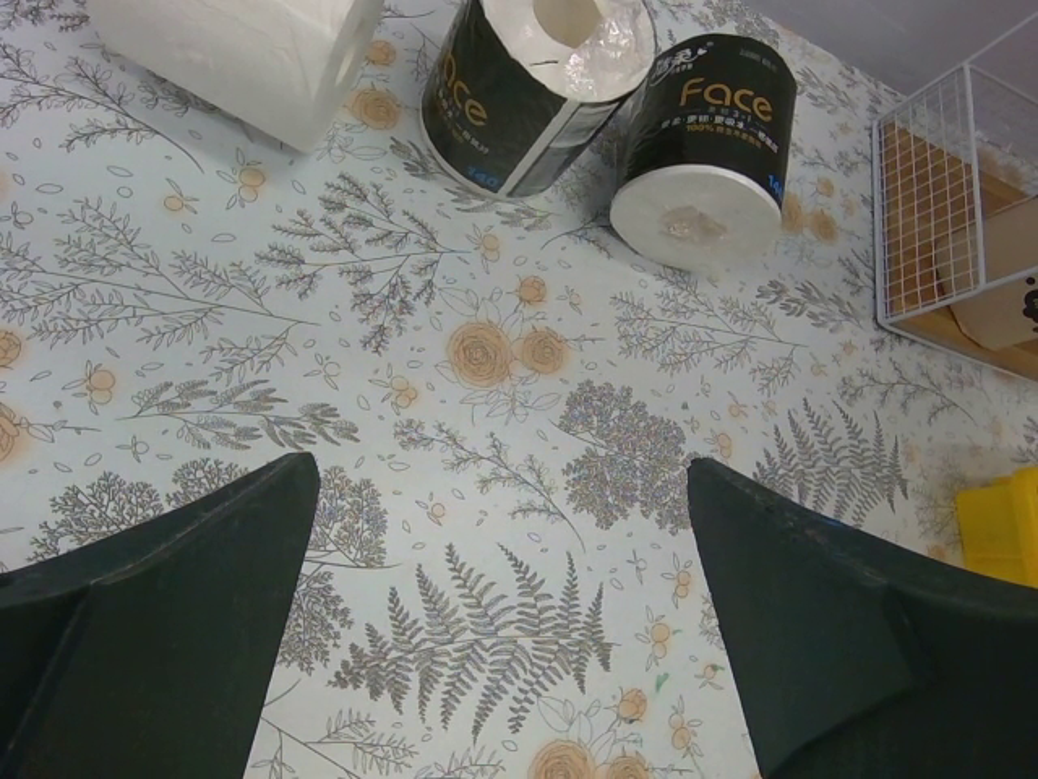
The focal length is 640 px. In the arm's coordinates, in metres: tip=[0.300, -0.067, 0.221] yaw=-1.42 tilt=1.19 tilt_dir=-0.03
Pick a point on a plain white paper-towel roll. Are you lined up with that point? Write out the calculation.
Plain white paper-towel roll: pixel (271, 60)
Where the gripper would land, going straight down: (346, 526)
Error right in the image ≈ -0.061 m
Error up in the image ≈ 0.190 m
Image right, in the arm's axes = (cos(yaw), sin(yaw)) = (cos(-1.42), sin(-1.42)) = (0.150, -0.989)
Image up, in the arm's axes = (-sin(yaw), cos(yaw)) = (0.989, 0.150)
Move = error right × image right + error up × image up = -0.061 × (0.150, -0.989) + 0.190 × (0.989, 0.150) = (0.179, 0.089) m
Target = tip + move = (0.300, -0.067) + (0.179, 0.089) = (0.479, 0.022) m
Distance to move = √(0.179² + 0.089²) = 0.200 m
Lined up (within 0.02 m)? 0.200 ≥ 0.02, so no
